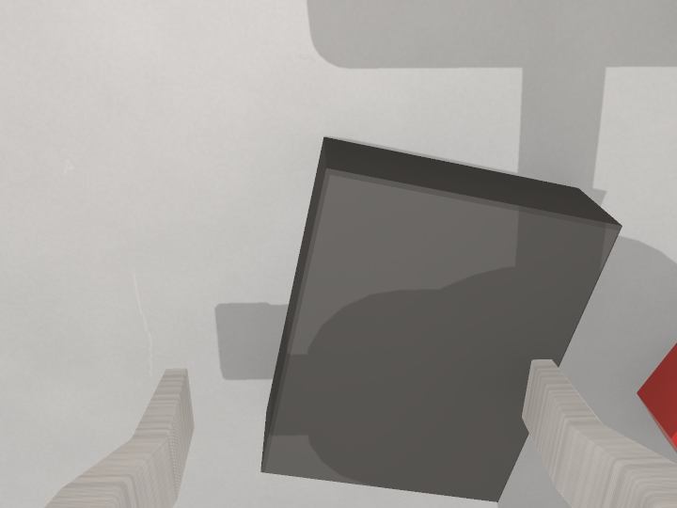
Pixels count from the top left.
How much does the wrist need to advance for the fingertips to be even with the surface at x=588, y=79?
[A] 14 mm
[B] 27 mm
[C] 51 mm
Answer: B
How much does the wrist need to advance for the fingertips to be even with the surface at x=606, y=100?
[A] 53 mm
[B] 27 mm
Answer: B
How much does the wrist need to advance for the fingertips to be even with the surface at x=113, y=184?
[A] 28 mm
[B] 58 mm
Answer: A
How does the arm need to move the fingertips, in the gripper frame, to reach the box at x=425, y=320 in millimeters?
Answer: Right: 13 mm / up: 14 mm / forward: 5 mm.
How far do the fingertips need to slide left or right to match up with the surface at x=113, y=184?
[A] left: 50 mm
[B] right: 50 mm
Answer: A
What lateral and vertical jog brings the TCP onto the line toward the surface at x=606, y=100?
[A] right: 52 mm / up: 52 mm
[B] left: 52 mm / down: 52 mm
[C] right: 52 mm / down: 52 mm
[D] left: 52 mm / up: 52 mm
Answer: A
